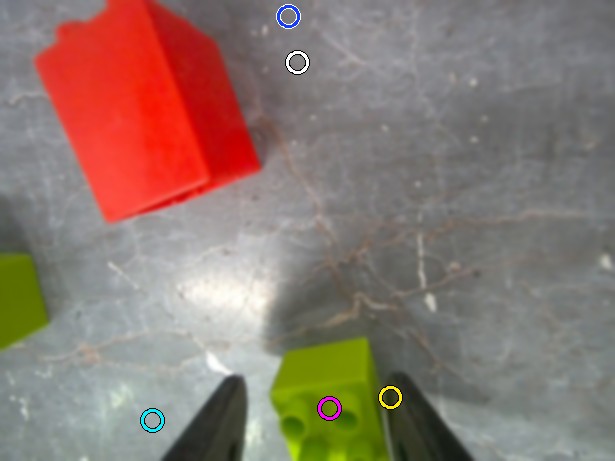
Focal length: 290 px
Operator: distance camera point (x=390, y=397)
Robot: 9.2cm
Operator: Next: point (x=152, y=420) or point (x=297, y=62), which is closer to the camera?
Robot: Point (x=297, y=62)
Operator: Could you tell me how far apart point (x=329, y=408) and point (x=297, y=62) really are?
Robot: 9.7cm
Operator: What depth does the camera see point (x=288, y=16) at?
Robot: 8.1cm
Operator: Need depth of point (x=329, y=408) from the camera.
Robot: 8.7cm
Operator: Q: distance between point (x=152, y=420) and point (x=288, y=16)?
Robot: 16.1cm
